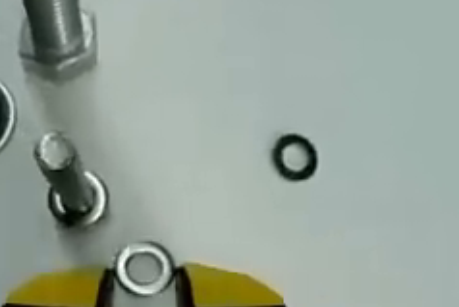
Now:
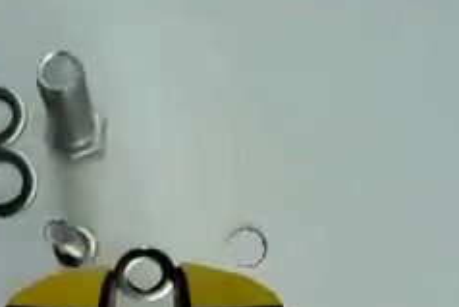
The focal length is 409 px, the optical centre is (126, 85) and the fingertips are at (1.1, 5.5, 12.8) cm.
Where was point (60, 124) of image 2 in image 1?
[40, 19]
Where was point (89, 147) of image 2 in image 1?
[78, 54]
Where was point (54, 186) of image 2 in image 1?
[37, 110]
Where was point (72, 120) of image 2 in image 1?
[55, 4]
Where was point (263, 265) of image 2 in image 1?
[314, 178]
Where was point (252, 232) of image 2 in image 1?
[296, 141]
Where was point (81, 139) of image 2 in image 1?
[68, 44]
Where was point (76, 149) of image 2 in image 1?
[61, 58]
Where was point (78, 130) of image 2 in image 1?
[63, 26]
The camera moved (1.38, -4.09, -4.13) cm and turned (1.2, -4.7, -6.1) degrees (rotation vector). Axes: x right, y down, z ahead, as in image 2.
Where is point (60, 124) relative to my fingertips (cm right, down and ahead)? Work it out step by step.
Same point in image 1: (40, 19)
Lens distortion: small
With the camera's turn undone = (40, 19) rotated by (-1.2, 4.7, 6.1) degrees = (82, 22)
Parallax in y = 22 − 124 = -102 px
Pixels from centre = 22 − 85 = -63 px
Depth = (focal length × move down − pixels from centre × move ahead) / parallax = (409 × (-4.09) − (-63) × (-4.13)) / (-102) = (-1672.81 − 260.19) / (-102) = -1933 / (-102) = 19.0 cm
Right of the camera = (x − centre x) × depth / focal length = (60 − 126) × 19.0 / 409 = -3.1 cm
Down from the camera = (y − centre y) × depth / focal length = (124 − 85) × 19.0 / 409 = 1.8 cm
Offset = (right, down, depth) − fingertips = (-3.1, 1.8, 19.0) − (1.1, 5.5, 12.8) = (-4.2, -3.7, 6.2) cm
Between the fingers? no
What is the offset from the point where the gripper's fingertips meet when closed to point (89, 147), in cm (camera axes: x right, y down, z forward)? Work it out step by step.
Same point in image 1: (78, 54)
Lens distortion: small
With the camera's turn undone = (78, 54) rotated by (-1.2, 4.7, 6.1) degrees = (115, 60)
Parallax in y = 60 − 147 = -87 px
Pixels from centre = 60 − 85 = -25 px
Depth = (focal length × move down − pixels from centre × move ahead) / parallax = (409 × (-4.09) − (-25) × (-4.13)) / (-87) = (-1672.81 − 103.25) / (-87) = -1776.06 / (-87) = 20.4 cm
Right of the camera = (x − centre x) × depth / focal length = (89 − 126) × 20.4 / 409 = -1.8 cm
Down from the camera = (y − centre y) × depth / focal length = (147 − 85) × 20.4 / 409 = 3.1 cm
Offset = (right, down, depth) − fingertips = (-1.8, 3.1, 20.4) − (1.1, 5.5, 12.8) = (-2.9, -2.4, 7.6) cm
Between the fingers? no
